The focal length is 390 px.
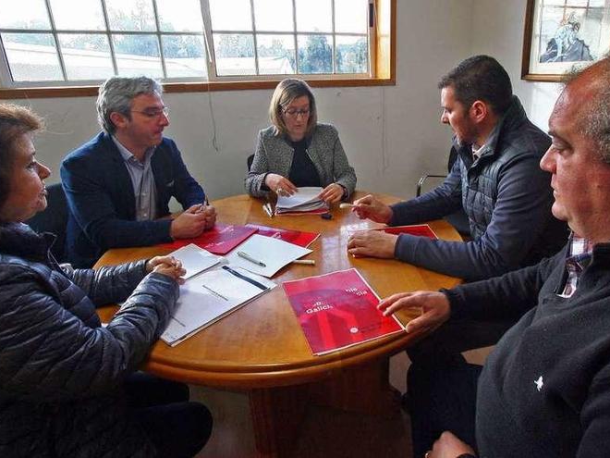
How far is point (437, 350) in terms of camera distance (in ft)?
3.64

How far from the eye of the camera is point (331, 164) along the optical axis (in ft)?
6.84

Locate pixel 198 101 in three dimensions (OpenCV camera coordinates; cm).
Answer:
(-65, -77, 235)

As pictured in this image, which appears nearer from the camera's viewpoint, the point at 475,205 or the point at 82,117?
the point at 475,205

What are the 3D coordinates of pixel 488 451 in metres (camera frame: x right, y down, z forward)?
(0.33, 0.40, 0.69)

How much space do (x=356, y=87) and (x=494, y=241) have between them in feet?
6.20

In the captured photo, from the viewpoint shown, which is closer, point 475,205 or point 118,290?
point 118,290

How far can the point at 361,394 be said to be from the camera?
4.78ft

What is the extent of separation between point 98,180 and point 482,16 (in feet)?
8.86

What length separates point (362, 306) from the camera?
0.91 meters

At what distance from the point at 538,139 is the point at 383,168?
1906 mm

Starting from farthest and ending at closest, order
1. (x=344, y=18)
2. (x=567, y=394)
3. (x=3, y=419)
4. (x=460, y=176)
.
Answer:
(x=344, y=18) > (x=460, y=176) > (x=3, y=419) > (x=567, y=394)

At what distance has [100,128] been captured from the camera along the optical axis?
219cm

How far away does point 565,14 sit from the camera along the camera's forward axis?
2064mm

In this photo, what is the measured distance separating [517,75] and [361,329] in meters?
2.36

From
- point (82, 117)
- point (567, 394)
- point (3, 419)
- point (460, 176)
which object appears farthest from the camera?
point (82, 117)

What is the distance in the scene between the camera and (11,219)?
2.47 feet

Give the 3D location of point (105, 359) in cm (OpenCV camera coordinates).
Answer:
(-36, 23, 69)

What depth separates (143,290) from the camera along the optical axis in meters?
0.88

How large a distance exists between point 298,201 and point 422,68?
178cm

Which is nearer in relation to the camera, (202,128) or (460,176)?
(460,176)

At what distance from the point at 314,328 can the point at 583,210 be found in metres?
0.53

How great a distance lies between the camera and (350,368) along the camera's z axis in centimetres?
77
